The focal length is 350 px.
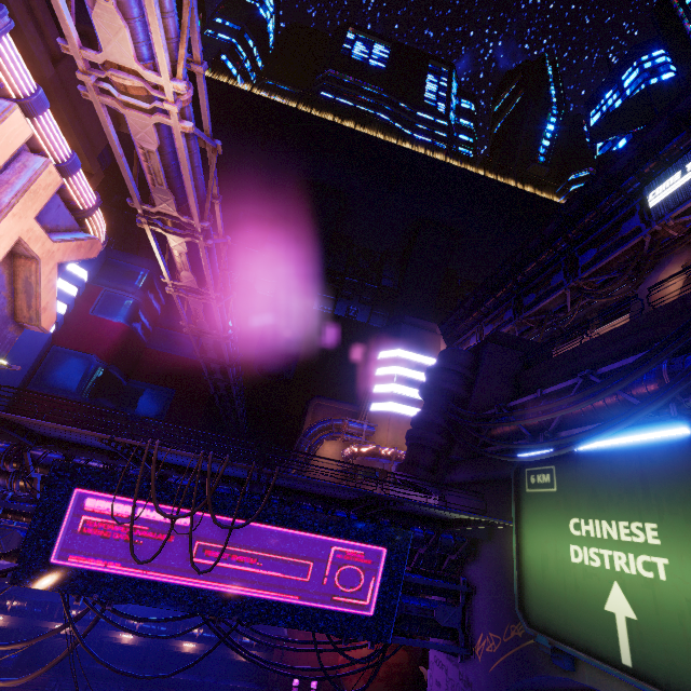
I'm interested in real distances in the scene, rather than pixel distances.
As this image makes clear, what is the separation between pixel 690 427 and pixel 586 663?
7669mm

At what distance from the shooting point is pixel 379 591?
14023 mm

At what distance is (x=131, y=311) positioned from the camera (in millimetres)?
44375

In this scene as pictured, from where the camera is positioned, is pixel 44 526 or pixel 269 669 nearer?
pixel 44 526

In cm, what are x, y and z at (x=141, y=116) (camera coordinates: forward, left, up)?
(962, 567, 639)

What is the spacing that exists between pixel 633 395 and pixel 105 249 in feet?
181

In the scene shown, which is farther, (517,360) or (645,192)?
(645,192)

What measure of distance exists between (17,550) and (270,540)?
30.4 ft

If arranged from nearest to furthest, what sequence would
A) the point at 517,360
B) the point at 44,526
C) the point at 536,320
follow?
1. the point at 44,526
2. the point at 517,360
3. the point at 536,320

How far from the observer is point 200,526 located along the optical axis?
43.3ft

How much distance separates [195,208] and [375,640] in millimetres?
17994

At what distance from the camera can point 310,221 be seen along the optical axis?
68.9 m

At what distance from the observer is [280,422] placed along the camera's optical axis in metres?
62.1

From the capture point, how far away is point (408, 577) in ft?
49.3

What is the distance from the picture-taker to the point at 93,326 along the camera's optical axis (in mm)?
41875

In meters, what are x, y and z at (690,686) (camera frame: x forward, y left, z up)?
(7.25, -7.24, -7.15)

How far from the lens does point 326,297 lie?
75125mm

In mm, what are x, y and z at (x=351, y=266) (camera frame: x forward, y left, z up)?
(77000, -1323, 17686)

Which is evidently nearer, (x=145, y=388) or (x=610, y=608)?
(x=610, y=608)

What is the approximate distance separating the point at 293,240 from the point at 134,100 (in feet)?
203

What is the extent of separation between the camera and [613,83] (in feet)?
237

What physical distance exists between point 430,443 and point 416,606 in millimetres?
7192

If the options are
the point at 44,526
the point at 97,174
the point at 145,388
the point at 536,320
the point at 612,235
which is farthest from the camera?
the point at 145,388
